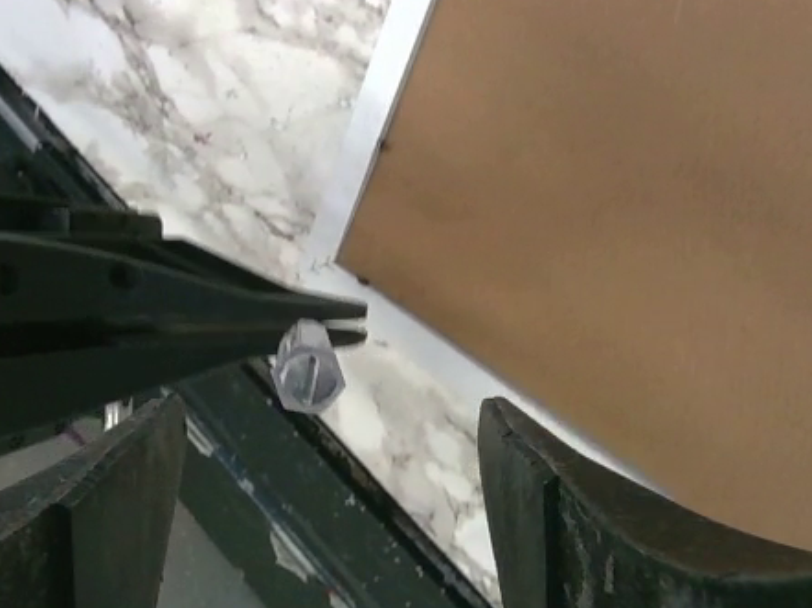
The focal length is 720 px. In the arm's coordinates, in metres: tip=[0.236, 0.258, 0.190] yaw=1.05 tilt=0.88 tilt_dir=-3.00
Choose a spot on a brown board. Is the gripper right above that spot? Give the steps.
Brown board: at (654, 182)
Spot straight below the gripper: (589, 292)
Offset right in the picture ≈ 0.021 m
Offset up in the picture ≈ 0.041 m
Picture right, in the arm's axes = (cos(yaw), sin(yaw)) = (cos(1.05), sin(1.05)) = (0.498, 0.867)
Picture up, in the arm's axes = (-sin(yaw), cos(yaw)) = (-0.867, 0.498)
Move = offset right × picture right + offset up × picture up = 0.021 × (0.498, 0.867) + 0.041 × (-0.867, 0.498) = (-0.025, 0.039) m
Target = tip + move = (0.236, 0.258) + (-0.025, 0.039) = (0.211, 0.297) m
Length of the move = √((-0.025)² + 0.039²) = 0.046 m
Lined up (within 0.02 m)? 0.046 ≥ 0.02, so no
